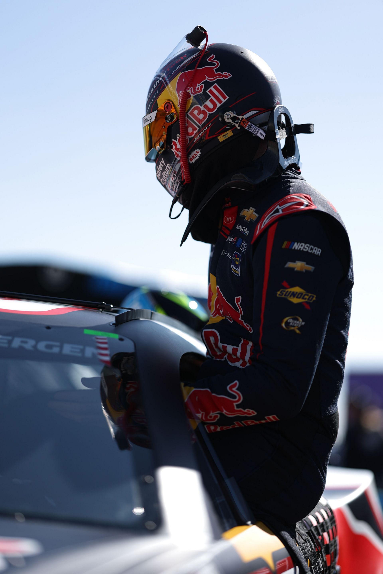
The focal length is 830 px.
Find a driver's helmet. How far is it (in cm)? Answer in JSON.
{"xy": [215, 117], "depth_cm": 170.3}
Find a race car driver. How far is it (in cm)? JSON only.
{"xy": [257, 271], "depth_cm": 143.5}
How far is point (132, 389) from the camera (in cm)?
135.5
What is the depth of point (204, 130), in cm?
171.4
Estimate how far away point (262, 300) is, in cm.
140.6
